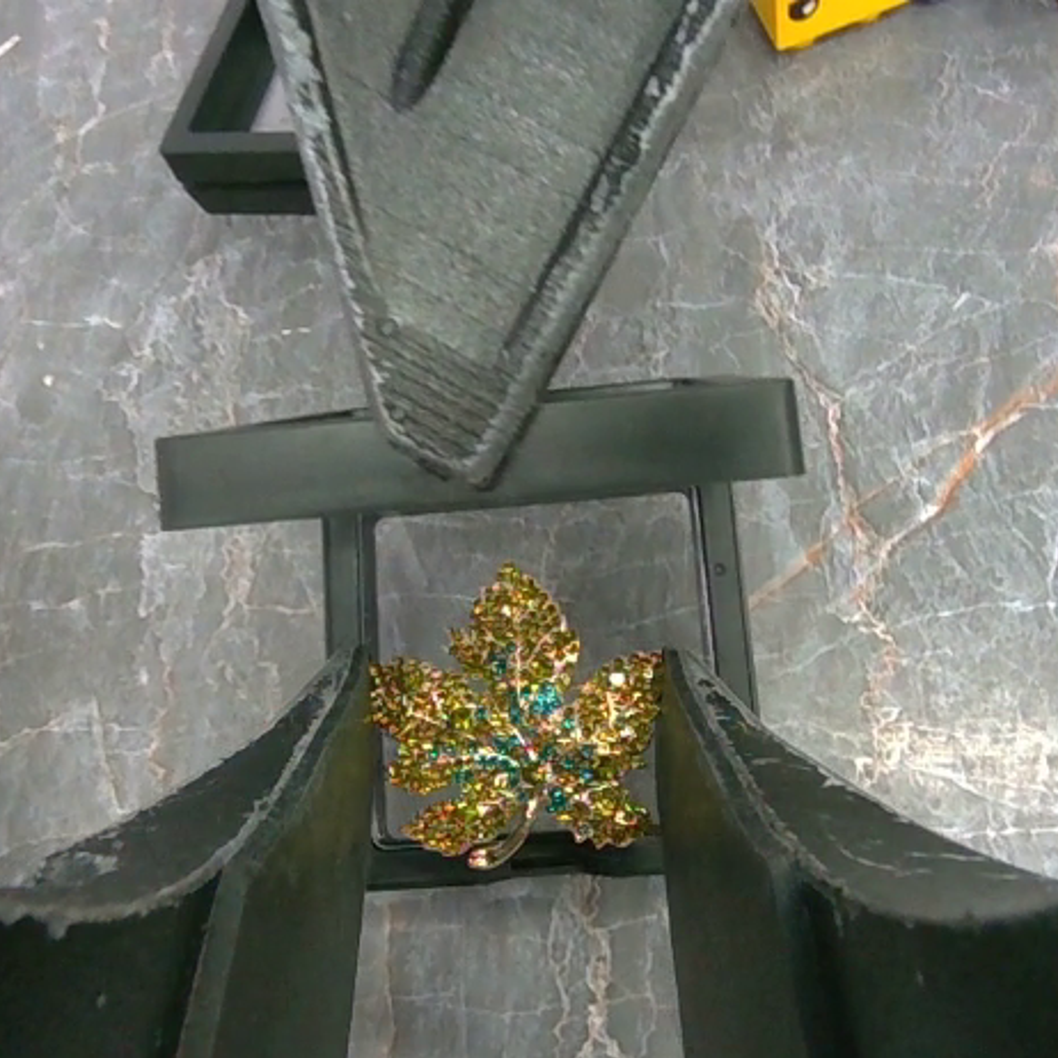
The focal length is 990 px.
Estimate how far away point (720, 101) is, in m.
0.233
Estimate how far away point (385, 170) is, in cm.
9.3
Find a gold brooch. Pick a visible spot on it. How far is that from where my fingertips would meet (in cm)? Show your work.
Where the fingertips would meet: pixel (522, 676), depth ≈ 14.9 cm
Gold brooch: pixel (537, 745), depth ≈ 13.8 cm
Ahead = object depth − fingertip depth = 13.8 − 14.9 = -1.1 cm
Right of the fingertips ≈ 0.2 cm
Down from the fingertips ≈ 0.8 cm
Distance = √(ahead² + right² + down²) = √((-1.1)² + 0.2² + 0.8²) = 1.4 cm
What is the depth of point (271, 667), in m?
0.206
